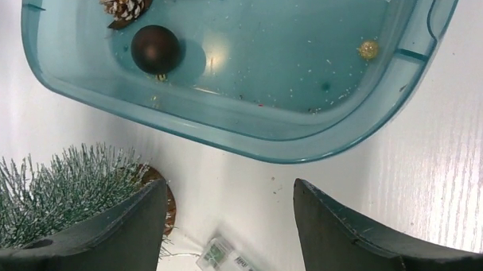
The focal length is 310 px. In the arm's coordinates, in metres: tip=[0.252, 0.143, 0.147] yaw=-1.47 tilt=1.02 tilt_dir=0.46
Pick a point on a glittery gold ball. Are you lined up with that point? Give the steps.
Glittery gold ball: pixel (368, 49)
Spot straight below the gripper: (308, 174)
Error right in the picture ≈ 0.051 m
Error up in the picture ≈ 0.093 m
Picture right, in the arm's axes = (cos(yaw), sin(yaw)) = (cos(-1.47), sin(-1.47)) = (0.101, -0.995)
Picture up, in the arm's axes = (-sin(yaw), cos(yaw)) = (0.995, 0.101)
Move = error right × picture right + error up × picture up = 0.051 × (0.101, -0.995) + 0.093 × (0.995, 0.101) = (0.098, -0.041) m
Target = tip + move = (0.252, 0.143) + (0.098, -0.041) = (0.350, 0.102) m
Length of the move = √(0.098² + (-0.041)²) = 0.106 m
Lined up (within 0.02 m)? 0.106 ≥ 0.02, so no
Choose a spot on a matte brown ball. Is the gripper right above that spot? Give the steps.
Matte brown ball: pixel (154, 44)
Spot straight below the gripper: (308, 174)
Error right in the picture ≈ -0.126 m
Error up in the picture ≈ 0.119 m
Picture right, in the arm's axes = (cos(yaw), sin(yaw)) = (cos(-1.47), sin(-1.47)) = (0.101, -0.995)
Picture up, in the arm's axes = (-sin(yaw), cos(yaw)) = (0.995, 0.101)
Move = error right × picture right + error up × picture up = -0.126 × (0.101, -0.995) + 0.119 × (0.995, 0.101) = (0.106, 0.137) m
Target = tip + move = (0.252, 0.143) + (0.106, 0.137) = (0.358, 0.280) m
Length of the move = √(0.106² + 0.137²) = 0.173 m
Lined up (within 0.02 m)? 0.173 ≥ 0.02, so no
